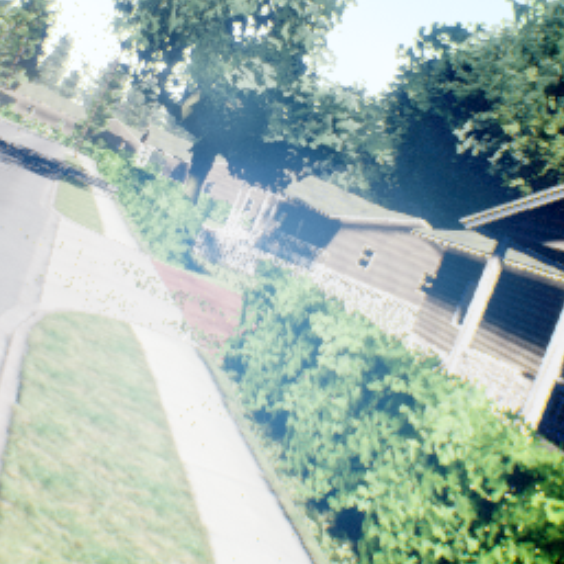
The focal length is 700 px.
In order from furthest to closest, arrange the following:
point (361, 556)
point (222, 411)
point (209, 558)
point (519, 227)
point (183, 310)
point (183, 310) → point (519, 227) → point (222, 411) → point (361, 556) → point (209, 558)

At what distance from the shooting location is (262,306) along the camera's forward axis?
508 inches

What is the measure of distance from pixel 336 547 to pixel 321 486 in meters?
0.83

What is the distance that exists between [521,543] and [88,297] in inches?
389

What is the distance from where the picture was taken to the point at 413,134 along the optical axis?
6977cm

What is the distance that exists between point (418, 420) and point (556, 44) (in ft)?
192

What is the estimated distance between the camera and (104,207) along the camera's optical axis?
32295 millimetres

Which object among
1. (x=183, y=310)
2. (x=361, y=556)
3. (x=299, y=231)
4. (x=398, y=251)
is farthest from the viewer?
(x=299, y=231)

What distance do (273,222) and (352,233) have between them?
14.2 metres

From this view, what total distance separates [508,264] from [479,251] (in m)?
1.31

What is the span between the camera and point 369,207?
53.7 meters

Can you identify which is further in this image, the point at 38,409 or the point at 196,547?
the point at 38,409

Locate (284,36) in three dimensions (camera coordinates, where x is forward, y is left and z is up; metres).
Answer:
(29.37, -0.12, 10.79)

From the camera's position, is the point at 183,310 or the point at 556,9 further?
the point at 556,9

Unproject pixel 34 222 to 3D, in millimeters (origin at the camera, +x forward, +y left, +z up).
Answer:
(19615, 7095, 1746)

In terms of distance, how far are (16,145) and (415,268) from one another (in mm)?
30189

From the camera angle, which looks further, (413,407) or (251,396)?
(251,396)

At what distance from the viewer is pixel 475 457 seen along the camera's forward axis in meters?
6.53

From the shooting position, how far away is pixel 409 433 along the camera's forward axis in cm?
759

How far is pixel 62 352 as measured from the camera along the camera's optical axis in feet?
32.0

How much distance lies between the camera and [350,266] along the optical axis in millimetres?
49759

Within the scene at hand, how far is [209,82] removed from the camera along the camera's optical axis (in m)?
24.3

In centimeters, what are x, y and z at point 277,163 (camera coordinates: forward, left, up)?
(3194, 22, 557)
